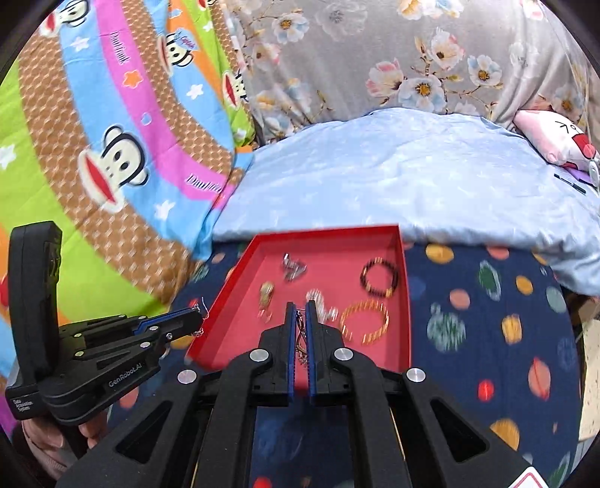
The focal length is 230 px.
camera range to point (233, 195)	23 in
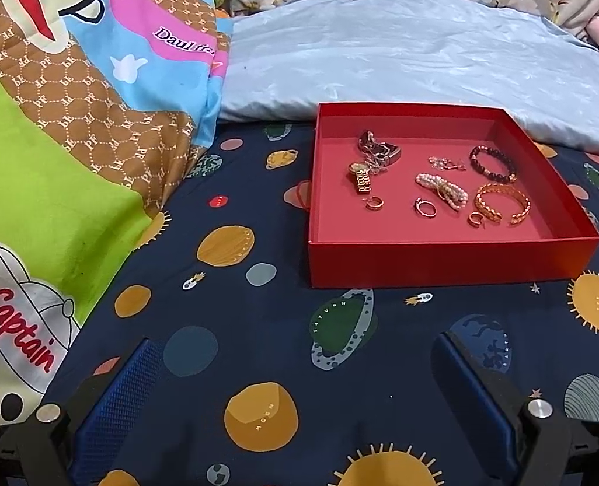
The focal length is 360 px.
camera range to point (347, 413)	8 in
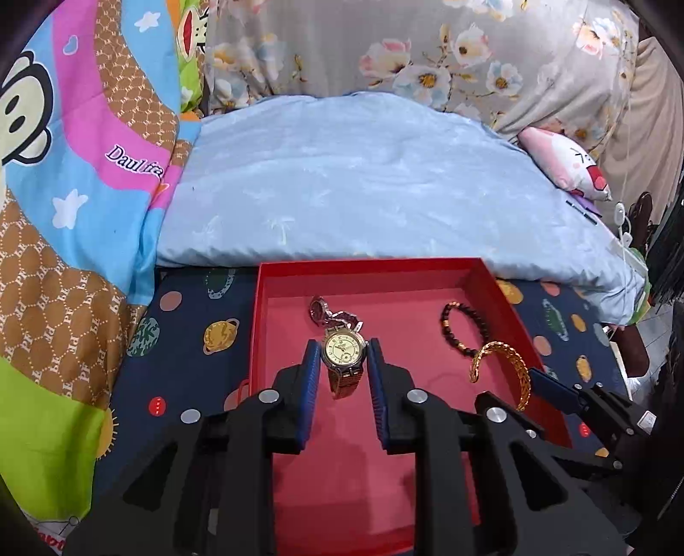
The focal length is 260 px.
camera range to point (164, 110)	14 in
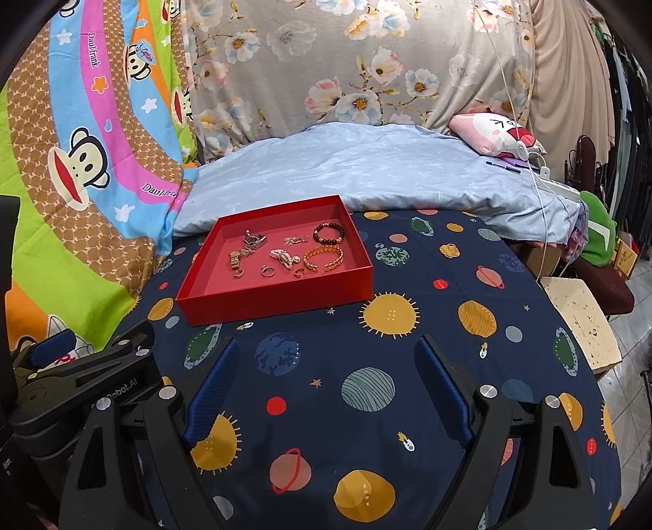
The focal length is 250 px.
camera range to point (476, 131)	32 in
